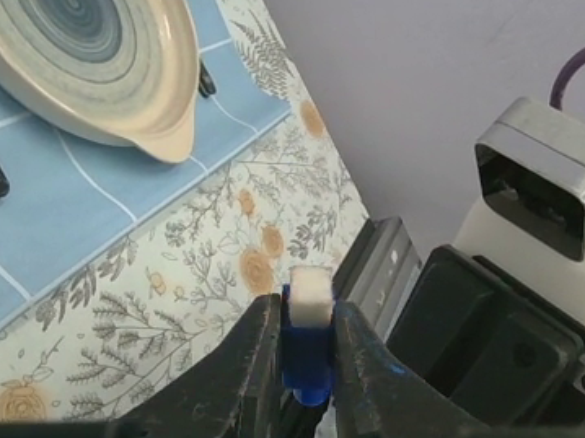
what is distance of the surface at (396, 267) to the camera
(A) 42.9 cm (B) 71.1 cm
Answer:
B
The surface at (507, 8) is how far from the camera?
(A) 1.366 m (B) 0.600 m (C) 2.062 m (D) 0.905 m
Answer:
B
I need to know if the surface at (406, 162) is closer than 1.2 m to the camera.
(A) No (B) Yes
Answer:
B
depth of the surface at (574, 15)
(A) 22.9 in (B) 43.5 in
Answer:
A
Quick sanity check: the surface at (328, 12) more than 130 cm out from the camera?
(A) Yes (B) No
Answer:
B
